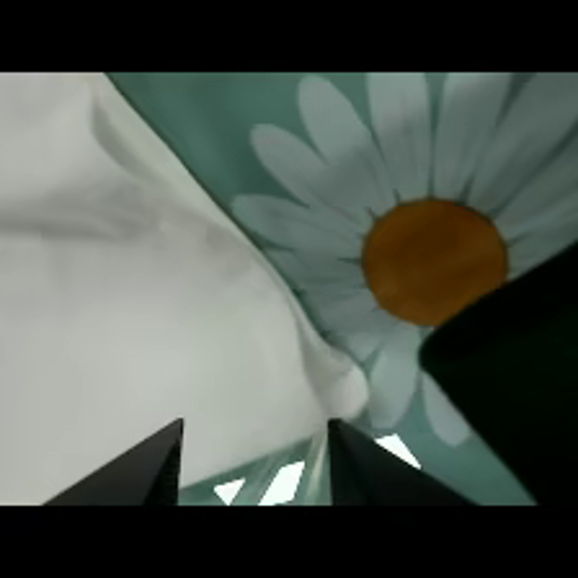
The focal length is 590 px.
How far does pixel (339, 442) lie from the point of view of this shot?
Estimated at 7.0 inches.
Measure the straight-line distance from pixel (561, 220) to pixel (55, 277).
Approximately 7.0 inches.
I'd like to know which is nearer the camera: pixel (476, 442) or pixel (55, 277).
Pixel (476, 442) is closer to the camera.
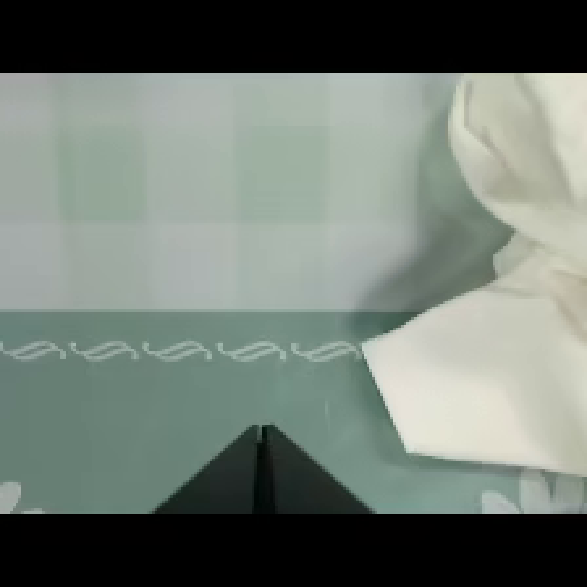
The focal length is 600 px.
How far does pixel (258, 467) lie from the point of view of this shot?
Estimated at 6.4 inches.
Measure the straight-line distance from pixel (347, 341) to pixel (271, 226).
Approximately 2.6 inches.
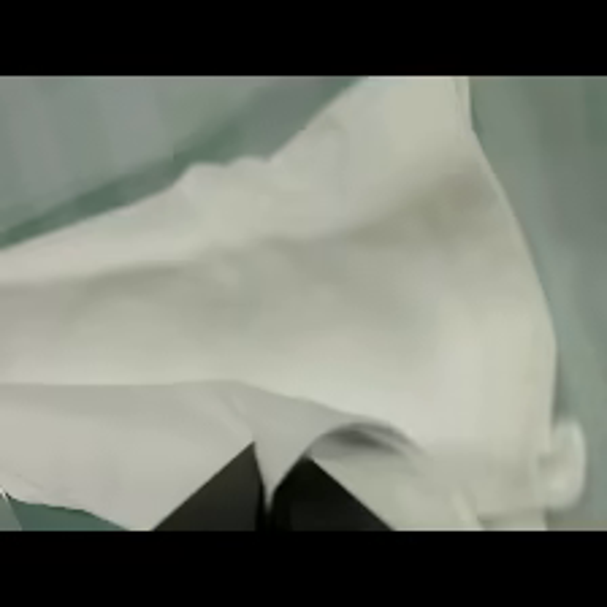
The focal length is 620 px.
How far does pixel (543, 499) lie from the point of view of this shot?
Estimated at 8.2 inches.
Measure the straight-line distance from pixel (543, 499) to pixel (207, 93).
Approximately 7.6 inches.
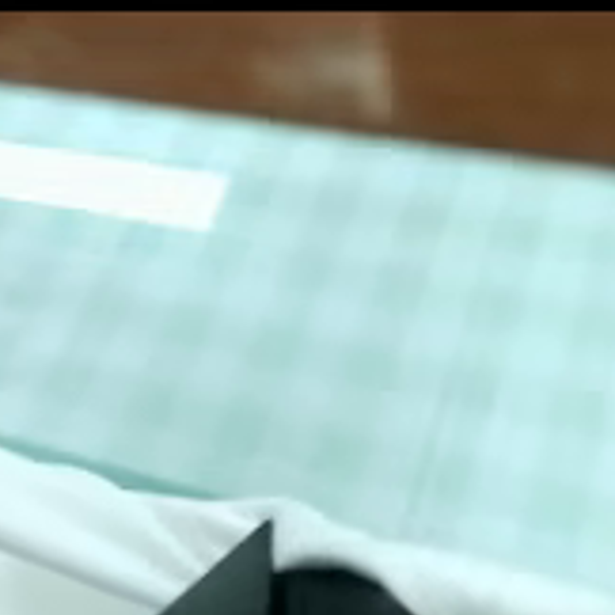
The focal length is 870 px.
How far does pixel (279, 282) lie from the point of view of this shot?
Estimated at 28.1 inches.
Measure the straight-line distance from pixel (108, 290) to pixel (385, 206).
Approximately 9.5 inches.
